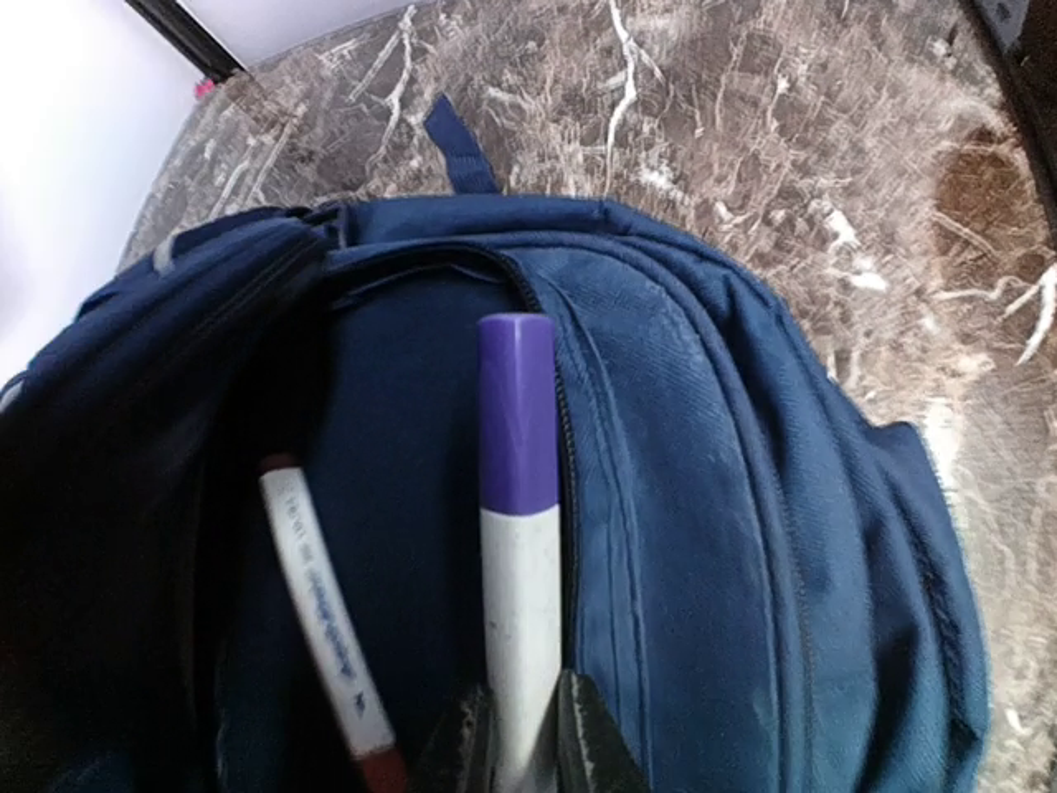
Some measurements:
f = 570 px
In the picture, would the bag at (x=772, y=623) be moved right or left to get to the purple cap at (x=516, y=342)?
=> left
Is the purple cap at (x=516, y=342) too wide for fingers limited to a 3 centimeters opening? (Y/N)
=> N
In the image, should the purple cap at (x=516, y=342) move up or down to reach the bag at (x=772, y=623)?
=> down
